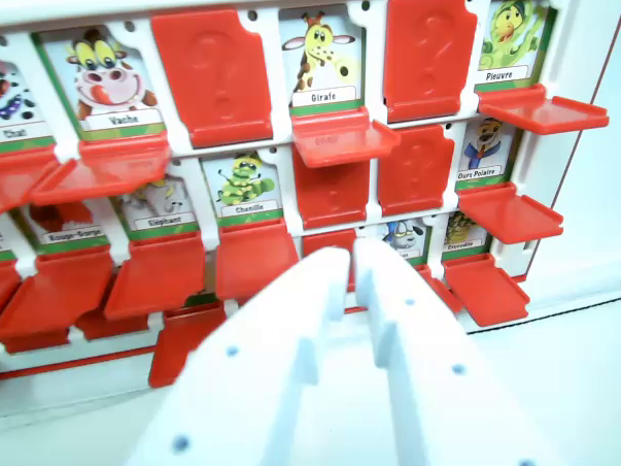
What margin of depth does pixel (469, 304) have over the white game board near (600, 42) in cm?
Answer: 4.2
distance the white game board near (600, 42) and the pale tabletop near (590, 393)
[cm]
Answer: 18.2
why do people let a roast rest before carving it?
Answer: resting lets the juices settle back into the meat so it stays moist when sliced.
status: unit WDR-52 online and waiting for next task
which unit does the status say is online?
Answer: WDR-52
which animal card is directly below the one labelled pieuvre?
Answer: the ours polaire card
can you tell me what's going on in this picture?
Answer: a white gripper is reaching toward a guessing game board with red flip-up flaps and cartoon animal cards labelled in french.
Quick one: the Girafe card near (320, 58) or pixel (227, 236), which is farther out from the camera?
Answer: pixel (227, 236)
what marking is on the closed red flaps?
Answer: they have a raised question mark moulded into them.
